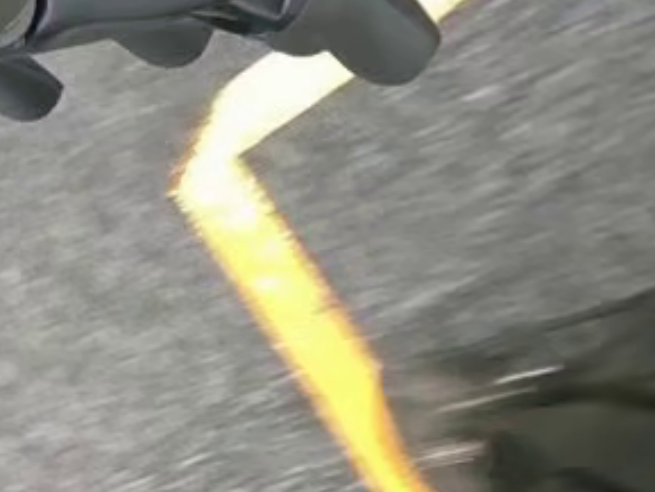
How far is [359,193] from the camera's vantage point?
1.228 feet

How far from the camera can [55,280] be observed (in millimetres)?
395

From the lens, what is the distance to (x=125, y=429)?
38.8 cm

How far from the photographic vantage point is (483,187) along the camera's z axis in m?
0.368

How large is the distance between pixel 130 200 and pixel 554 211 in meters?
0.160

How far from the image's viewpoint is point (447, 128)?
14.57 inches

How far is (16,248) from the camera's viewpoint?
15.65 inches

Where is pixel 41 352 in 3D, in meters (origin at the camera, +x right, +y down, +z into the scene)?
(-0.119, 0.044, 0.395)

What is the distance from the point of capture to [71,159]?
1.290 feet

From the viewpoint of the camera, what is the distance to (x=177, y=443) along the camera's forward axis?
0.384m

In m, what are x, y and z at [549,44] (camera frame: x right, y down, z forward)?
(0.076, -0.071, 0.366)

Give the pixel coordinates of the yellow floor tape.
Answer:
(311,311)
